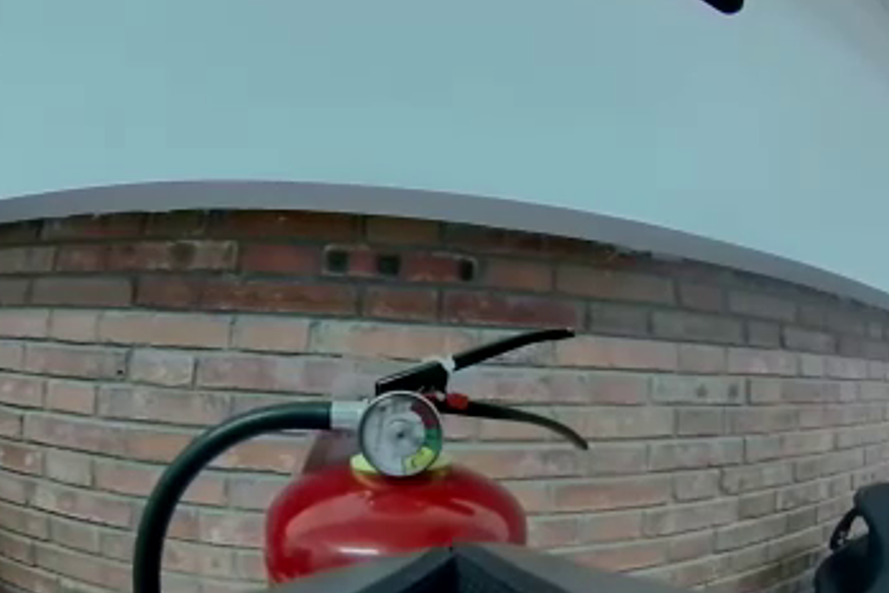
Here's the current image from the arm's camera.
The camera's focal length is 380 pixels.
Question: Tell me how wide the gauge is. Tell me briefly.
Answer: Edge to edge, the gauge spans 0.034 m.

